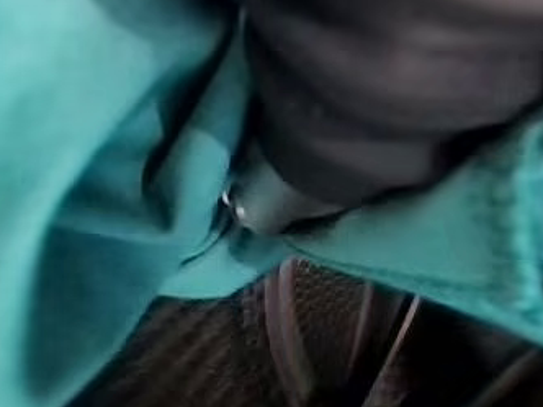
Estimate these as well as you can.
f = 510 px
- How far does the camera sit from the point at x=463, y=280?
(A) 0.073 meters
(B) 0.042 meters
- (A) 0.073 meters
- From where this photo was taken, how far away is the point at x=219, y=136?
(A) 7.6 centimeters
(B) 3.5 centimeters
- (A) 7.6 centimeters
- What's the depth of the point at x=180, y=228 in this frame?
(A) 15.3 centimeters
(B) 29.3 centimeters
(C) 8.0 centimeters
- (C) 8.0 centimeters
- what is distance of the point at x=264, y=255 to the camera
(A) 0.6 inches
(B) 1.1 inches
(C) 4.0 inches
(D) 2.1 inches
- (C) 4.0 inches
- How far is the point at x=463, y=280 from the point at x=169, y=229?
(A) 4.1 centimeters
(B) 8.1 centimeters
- (A) 4.1 centimeters
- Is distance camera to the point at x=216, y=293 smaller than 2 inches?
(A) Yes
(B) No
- (B) No
